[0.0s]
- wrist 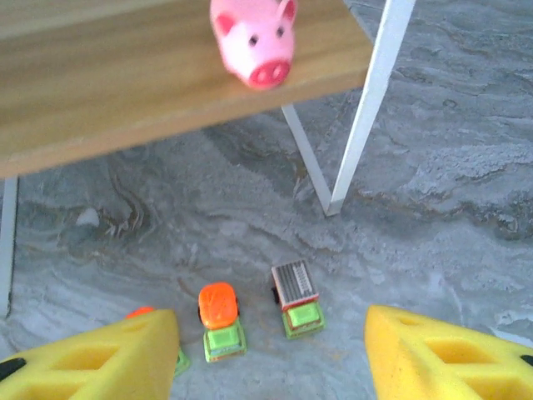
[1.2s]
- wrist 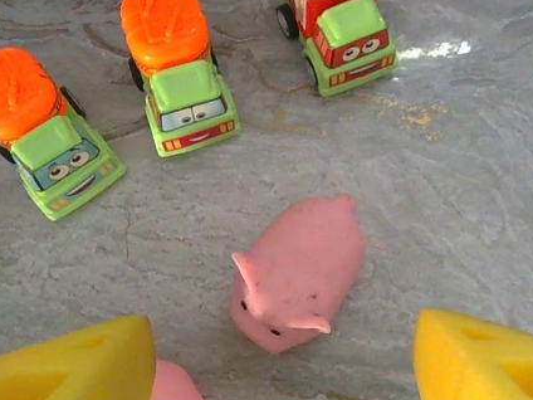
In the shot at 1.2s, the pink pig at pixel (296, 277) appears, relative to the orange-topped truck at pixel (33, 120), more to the right.
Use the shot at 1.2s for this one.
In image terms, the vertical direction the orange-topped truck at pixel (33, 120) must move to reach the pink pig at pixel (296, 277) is down.
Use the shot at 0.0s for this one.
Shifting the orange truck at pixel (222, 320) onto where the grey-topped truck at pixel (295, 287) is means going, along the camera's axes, 50 mm right, 20 mm up and 6 mm forward.
